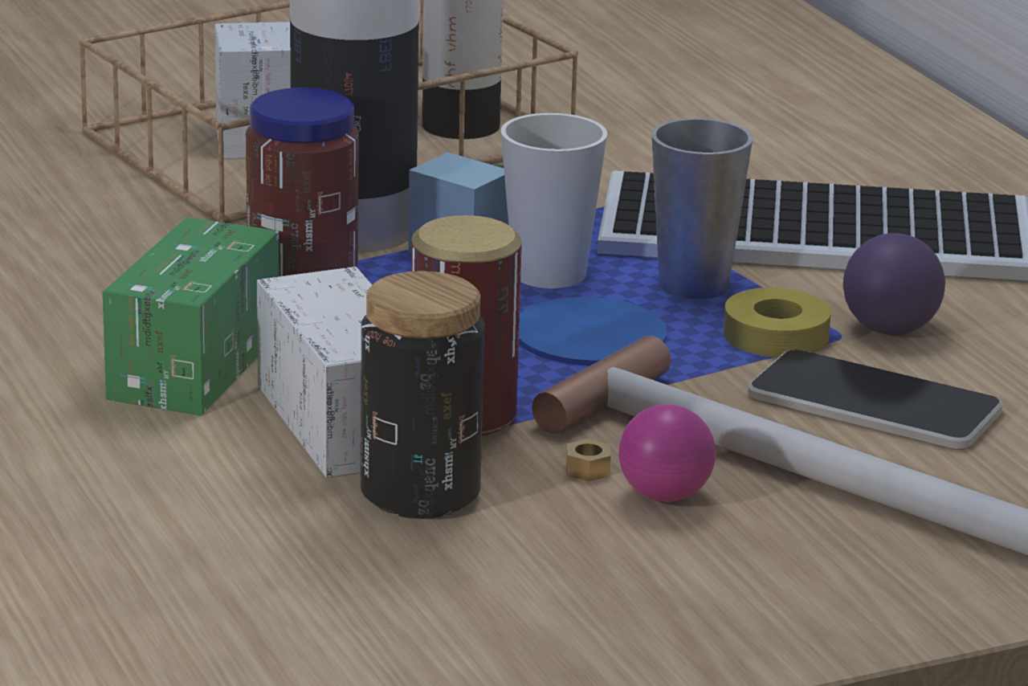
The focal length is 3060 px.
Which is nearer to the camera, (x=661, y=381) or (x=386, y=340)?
(x=386, y=340)

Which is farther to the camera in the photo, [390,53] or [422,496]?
[390,53]

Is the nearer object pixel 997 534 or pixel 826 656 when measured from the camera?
pixel 826 656

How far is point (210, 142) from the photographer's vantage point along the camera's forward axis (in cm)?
230.5

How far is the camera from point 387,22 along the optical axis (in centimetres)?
205.7

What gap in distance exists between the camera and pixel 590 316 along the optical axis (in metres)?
2.022

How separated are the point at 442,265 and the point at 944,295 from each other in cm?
42.8

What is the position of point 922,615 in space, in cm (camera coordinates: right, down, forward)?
(22.4, 14.9, 167.8)

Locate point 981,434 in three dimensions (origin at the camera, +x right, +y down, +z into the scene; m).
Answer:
(0.287, 0.056, 1.881)

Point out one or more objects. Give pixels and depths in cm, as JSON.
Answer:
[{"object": "jar", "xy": [304, 177], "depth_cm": 198.3}, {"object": "nut", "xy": [588, 459], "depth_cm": 180.9}]

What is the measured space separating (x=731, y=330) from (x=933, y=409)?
16.0 cm

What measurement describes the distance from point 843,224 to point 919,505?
1.365 feet

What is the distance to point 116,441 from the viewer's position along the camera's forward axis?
1846mm

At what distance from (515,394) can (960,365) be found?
306 millimetres

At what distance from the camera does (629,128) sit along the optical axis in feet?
7.730

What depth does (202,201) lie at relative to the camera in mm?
2198

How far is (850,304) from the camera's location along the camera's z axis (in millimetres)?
2001

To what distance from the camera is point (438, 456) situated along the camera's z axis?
1.744m
